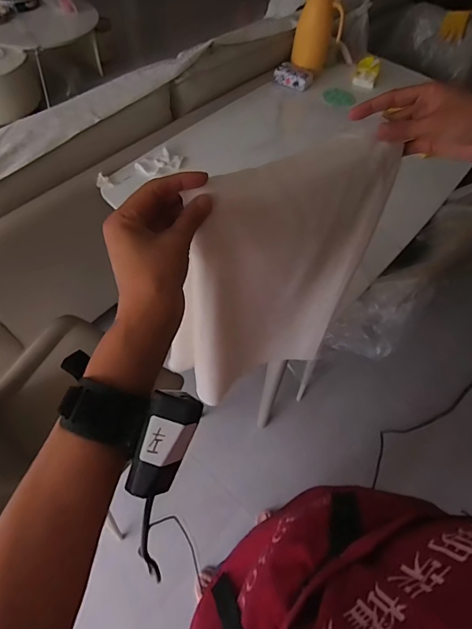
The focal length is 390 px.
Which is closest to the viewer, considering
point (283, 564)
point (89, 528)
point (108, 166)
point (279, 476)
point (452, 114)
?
point (89, 528)

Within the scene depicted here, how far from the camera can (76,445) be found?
261 mm

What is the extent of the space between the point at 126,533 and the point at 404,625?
131.7cm

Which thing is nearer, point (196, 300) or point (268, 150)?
point (196, 300)

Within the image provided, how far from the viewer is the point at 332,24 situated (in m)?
1.47

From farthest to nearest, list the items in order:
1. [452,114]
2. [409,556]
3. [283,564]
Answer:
[283,564] → [452,114] → [409,556]

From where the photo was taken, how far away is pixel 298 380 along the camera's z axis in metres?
1.60

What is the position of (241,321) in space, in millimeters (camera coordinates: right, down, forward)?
(9, 10, 607)

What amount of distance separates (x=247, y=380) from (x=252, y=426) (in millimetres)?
183

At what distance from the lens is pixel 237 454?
5.081 ft

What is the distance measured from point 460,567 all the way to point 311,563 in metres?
0.21

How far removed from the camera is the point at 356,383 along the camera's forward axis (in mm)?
1586

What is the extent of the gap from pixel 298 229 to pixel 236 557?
0.57 meters

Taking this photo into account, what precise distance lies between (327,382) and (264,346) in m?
0.97

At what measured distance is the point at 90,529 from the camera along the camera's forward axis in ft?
0.90

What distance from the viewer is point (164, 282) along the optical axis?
29.9 centimetres

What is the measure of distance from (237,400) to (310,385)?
11.72 inches

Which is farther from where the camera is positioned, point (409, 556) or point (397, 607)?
point (409, 556)

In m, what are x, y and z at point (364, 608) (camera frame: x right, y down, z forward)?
(0.092, 0.210, 0.295)

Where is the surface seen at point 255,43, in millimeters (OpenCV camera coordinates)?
(74, -1036, 1431)

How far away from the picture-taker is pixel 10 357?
52.12 inches

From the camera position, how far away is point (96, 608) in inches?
45.77

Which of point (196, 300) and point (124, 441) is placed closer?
point (124, 441)
